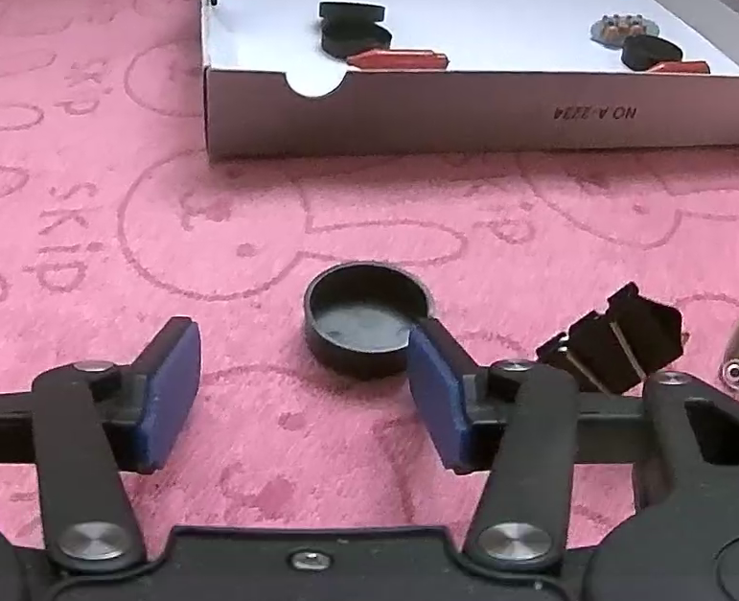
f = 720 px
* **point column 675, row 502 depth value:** 7 cm
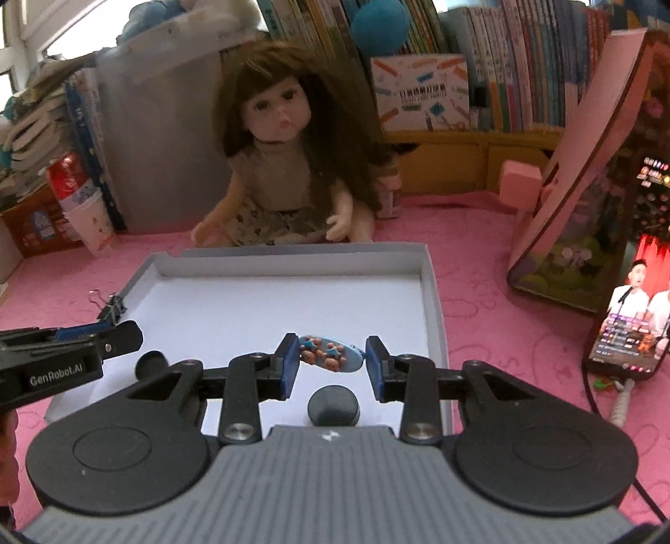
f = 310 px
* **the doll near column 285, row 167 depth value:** 31 cm
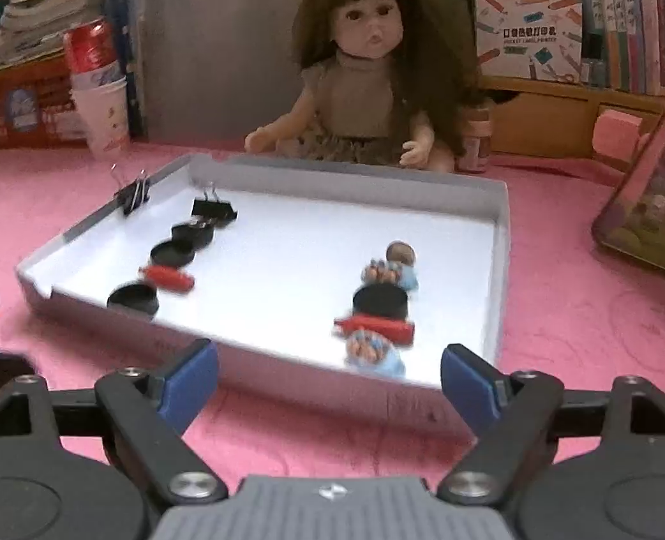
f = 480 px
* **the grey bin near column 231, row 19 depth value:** 51 cm
